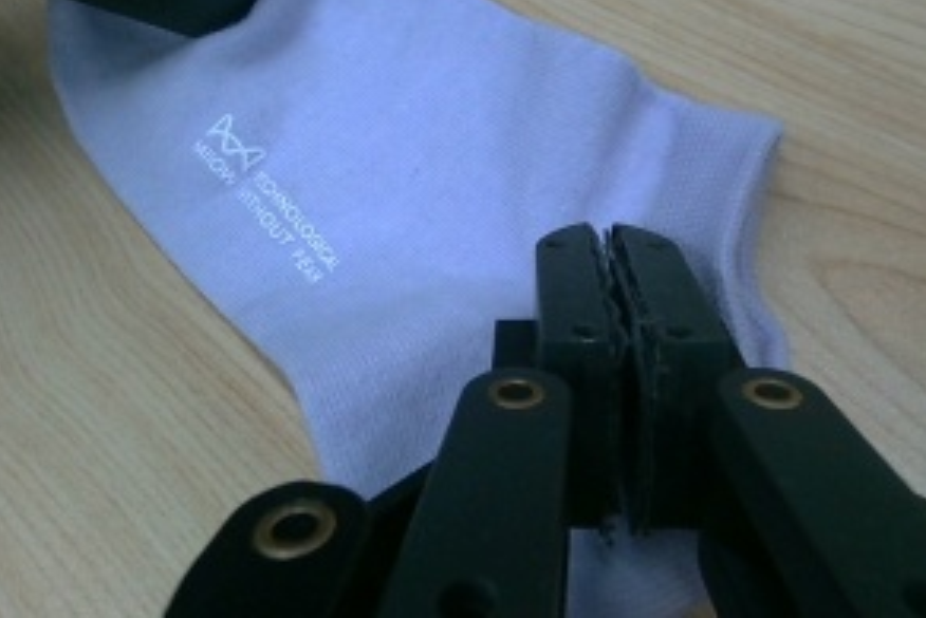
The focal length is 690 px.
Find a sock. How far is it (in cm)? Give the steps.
Location: (347, 150)
Edges: (230, 318), (602, 48)
Size in the image = sqrt((602 - 230)**2 + (318 - 48)**2) = 460 px
Real size ~ 8.3 cm
Depth = focal length * real size / size in the image = 690 * 8.3 / 460 = 12.5 cm
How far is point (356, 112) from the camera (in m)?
0.134
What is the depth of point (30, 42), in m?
0.173
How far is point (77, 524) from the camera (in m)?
0.116
